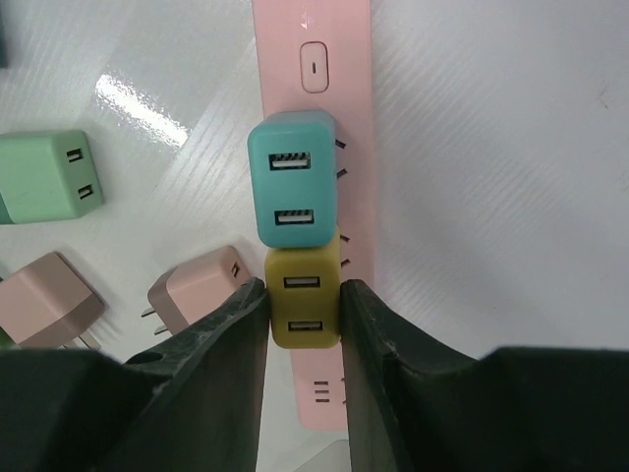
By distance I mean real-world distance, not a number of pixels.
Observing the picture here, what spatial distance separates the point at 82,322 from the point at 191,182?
3.87 inches

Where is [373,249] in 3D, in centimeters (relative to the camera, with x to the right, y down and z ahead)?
(2.8, 0.7, 17.2)

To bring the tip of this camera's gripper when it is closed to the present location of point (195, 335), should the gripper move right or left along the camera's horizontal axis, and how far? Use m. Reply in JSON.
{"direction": "left", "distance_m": 0.021}

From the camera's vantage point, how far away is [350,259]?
175 mm

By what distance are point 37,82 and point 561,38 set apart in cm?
23.3

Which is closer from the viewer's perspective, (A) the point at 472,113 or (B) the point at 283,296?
(B) the point at 283,296

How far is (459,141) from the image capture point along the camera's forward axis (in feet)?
0.584

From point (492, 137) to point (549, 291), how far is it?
3.65 inches

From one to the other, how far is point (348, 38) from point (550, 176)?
0.118m

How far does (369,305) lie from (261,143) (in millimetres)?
54

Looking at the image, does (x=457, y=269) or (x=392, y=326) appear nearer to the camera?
(x=392, y=326)

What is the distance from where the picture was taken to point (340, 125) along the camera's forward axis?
0.150 meters

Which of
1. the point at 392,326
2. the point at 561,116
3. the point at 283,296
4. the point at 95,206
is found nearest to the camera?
the point at 392,326

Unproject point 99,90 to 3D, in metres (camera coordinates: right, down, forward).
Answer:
(-0.099, -0.066, 0.178)

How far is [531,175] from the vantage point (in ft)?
0.597

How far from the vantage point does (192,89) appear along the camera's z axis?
17.6 centimetres

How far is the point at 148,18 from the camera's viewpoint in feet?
0.541

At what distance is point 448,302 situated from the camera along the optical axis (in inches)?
8.35

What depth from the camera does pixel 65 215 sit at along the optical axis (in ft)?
0.582

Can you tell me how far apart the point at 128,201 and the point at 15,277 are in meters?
0.068

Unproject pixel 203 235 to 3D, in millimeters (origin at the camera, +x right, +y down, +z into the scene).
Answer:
(-57, 1, 205)

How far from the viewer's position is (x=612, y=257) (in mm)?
196

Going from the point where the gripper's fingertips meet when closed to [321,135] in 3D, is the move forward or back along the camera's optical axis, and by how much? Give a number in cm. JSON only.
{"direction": "back", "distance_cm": 3.9}

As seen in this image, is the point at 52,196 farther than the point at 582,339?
No

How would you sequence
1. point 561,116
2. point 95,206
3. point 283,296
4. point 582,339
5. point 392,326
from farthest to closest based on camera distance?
point 582,339 → point 95,206 → point 561,116 → point 283,296 → point 392,326

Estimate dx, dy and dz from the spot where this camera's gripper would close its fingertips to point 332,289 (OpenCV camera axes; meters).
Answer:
(0.009, 0.000, -0.024)

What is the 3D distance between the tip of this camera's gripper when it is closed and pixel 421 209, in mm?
77
